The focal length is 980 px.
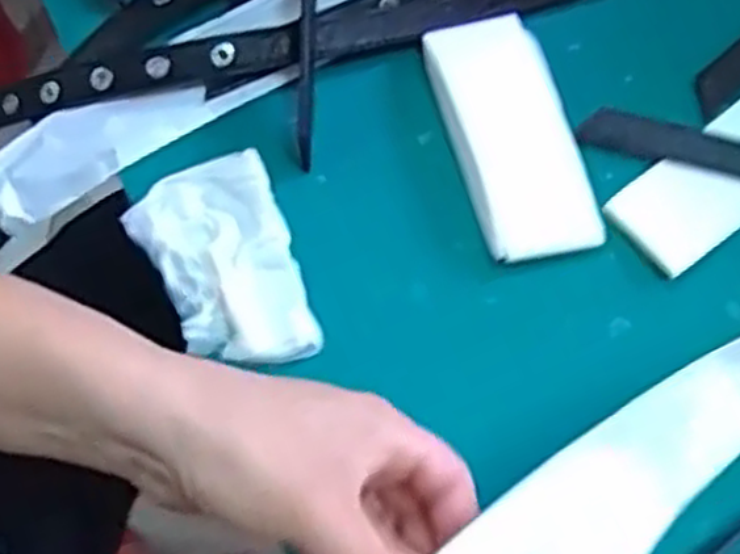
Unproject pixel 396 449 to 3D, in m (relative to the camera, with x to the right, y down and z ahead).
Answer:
(0.009, 0.058, 0.326)

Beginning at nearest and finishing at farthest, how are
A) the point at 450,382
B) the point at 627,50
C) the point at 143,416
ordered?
the point at 143,416 → the point at 450,382 → the point at 627,50

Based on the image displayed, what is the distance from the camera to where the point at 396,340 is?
439 mm

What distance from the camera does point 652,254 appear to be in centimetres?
44.8

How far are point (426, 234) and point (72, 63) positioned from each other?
0.184 metres

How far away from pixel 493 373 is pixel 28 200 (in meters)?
0.229

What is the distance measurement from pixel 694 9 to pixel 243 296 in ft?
0.878

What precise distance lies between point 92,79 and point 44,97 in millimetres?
28

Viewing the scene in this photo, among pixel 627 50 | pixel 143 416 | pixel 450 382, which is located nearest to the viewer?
pixel 143 416

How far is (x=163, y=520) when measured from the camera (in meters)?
1.133

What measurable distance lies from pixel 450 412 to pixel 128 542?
0.748m

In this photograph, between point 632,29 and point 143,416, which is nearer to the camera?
point 143,416

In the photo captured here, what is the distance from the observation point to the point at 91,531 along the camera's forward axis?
24.46 inches

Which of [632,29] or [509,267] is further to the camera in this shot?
[632,29]

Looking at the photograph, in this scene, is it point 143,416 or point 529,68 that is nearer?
point 143,416

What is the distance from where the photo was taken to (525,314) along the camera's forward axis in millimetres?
438

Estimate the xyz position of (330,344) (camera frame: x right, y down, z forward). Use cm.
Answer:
(-1.8, 3.0, 43.9)

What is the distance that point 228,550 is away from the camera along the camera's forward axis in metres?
1.113

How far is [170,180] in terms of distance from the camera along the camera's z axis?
0.446 metres

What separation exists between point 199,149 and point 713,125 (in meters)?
0.247

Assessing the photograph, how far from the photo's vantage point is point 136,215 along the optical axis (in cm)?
44.1

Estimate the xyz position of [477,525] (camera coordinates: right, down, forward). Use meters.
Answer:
(0.035, 0.081, 0.319)

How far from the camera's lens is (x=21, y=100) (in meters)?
0.484
